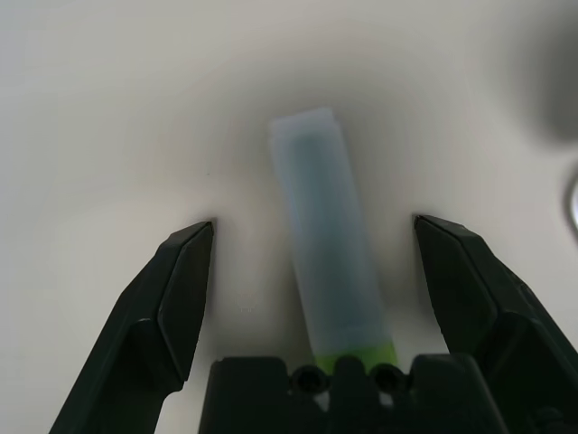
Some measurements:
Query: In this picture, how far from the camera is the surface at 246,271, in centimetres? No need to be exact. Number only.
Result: 12
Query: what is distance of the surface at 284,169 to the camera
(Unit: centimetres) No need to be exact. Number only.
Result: 13
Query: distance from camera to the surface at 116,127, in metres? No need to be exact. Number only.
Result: 0.13
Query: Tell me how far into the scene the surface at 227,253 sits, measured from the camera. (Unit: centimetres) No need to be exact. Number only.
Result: 13
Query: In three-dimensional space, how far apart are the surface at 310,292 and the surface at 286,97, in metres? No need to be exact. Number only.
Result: 0.07
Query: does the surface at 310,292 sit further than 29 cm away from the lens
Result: no
